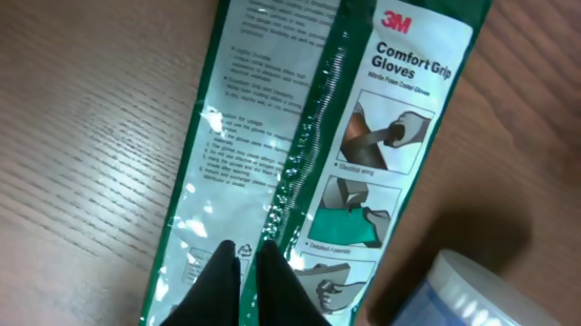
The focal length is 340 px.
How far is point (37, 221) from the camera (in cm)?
19.4
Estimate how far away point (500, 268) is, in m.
0.238
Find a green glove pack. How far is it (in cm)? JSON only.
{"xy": [347, 24], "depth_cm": 16.8}
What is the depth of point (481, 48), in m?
0.194
